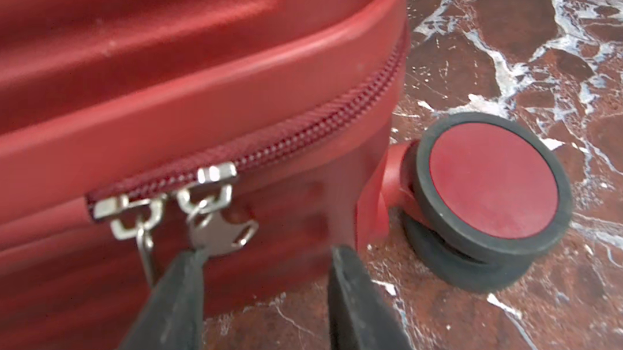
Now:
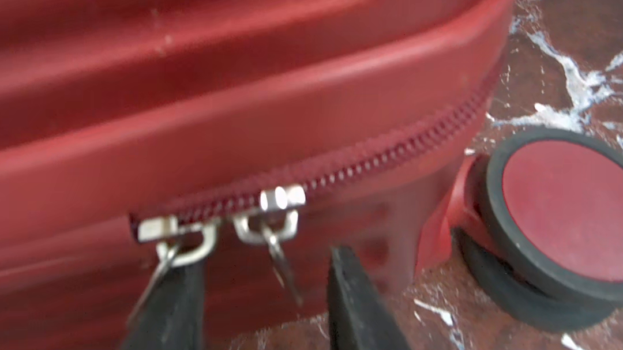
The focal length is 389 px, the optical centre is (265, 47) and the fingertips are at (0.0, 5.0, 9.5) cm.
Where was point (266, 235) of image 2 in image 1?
[204, 205]
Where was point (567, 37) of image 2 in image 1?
[497, 33]
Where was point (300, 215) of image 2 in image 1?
[237, 190]
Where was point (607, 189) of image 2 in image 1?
[515, 161]
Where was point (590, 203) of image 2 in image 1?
[501, 173]
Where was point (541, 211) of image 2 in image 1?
[461, 184]
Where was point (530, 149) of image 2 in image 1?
[454, 132]
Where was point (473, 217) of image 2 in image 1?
[408, 196]
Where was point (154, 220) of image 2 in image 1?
[108, 200]
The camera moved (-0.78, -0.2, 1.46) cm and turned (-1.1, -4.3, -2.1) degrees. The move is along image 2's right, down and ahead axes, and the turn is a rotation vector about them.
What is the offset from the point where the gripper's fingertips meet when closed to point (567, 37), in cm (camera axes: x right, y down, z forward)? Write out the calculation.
Same point in image 1: (497, 33)
Lens distortion: small
Without the rotation = (497, 33) rotated by (1.1, 4.3, 2.1) degrees = (539, 34)
Parallax in x = 539 - 567 = -28 px
Pixels from centre = 539 - 265 = 274 px
Depth = (focal length * move right - pixels from centre * move ahead) / parallax = (389 * (-0.78) - 274 * 1.46) / (-28) = (-303.42 - 400.04) / (-28) = -703.46 / (-28) = 25.1 cm
Right of the camera = (x - centre x) * depth / focal length = (567 - 265) * 25.1 / 389 = 19.5 cm
Down from the camera = (y - centre y) * depth / focal length = (37 - 47) * 25.1 / 389 = -0.6 cm
From the fingertips = (right, down, depth) - fingertips = (19.5, -0.6, 25.1) - (0.0, 5.0, 9.5) = (19.5, -5.6, 15.6) cm
Between the fingers? no
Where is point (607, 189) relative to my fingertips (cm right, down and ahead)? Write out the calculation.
Same point in image 1: (515, 161)
Lens distortion: small
Without the rotation = (515, 161) rotated by (1.1, 4.3, 2.1) degrees = (552, 169)
Parallax in x = 552 - 607 = -55 px
Pixels from centre = 552 - 265 = 287 px
Depth = (focal length * move right - pixels from centre * move ahead) / parallax = (389 * (-0.78) - 287 * 1.46) / (-55) = (-303.42 - 419.02) / (-55) = -722.44 / (-55) = 13.1 cm
Right of the camera: about 11.6 cm
Down from the camera: about 4.5 cm
From the fingertips = (right, down, depth) - fingertips = (11.6, 4.5, 13.1) - (0.0, 5.0, 9.5) = (11.6, -0.5, 3.6) cm
Between the fingers? no
